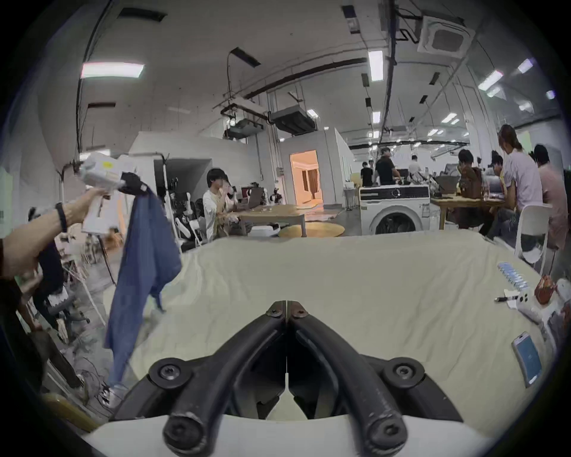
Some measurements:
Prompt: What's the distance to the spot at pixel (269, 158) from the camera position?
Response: About 6016 mm

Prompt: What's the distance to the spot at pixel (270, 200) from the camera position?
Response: About 3887 mm

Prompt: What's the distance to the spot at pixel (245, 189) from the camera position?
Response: About 5338 mm

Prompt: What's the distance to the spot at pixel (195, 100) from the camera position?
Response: About 4666 mm

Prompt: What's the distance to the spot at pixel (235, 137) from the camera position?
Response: About 5649 mm

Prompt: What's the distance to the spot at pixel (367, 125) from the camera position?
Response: About 6442 mm

